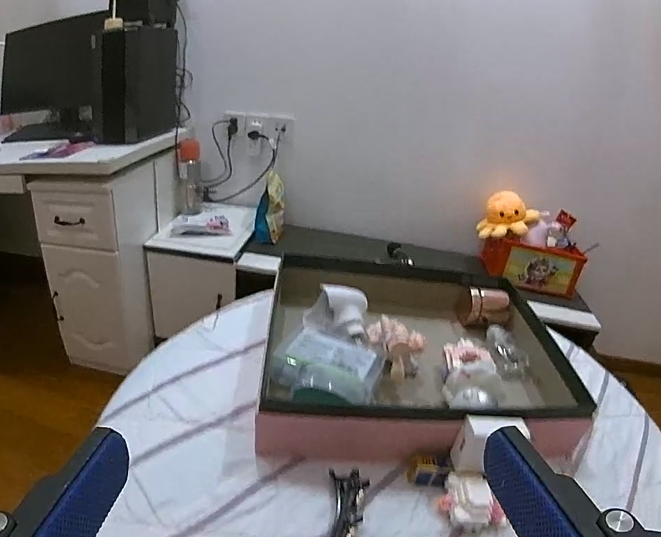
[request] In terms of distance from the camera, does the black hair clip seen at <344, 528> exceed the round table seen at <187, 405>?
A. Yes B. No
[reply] B.
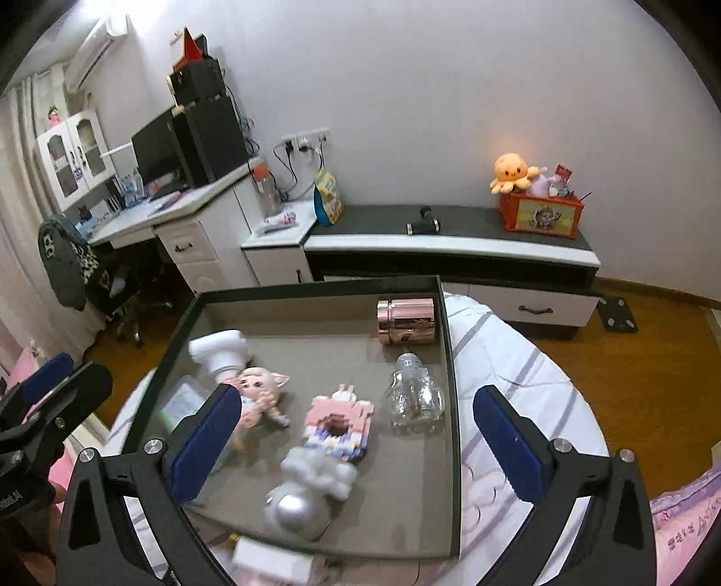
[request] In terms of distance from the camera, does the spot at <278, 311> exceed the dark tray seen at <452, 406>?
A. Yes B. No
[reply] A.
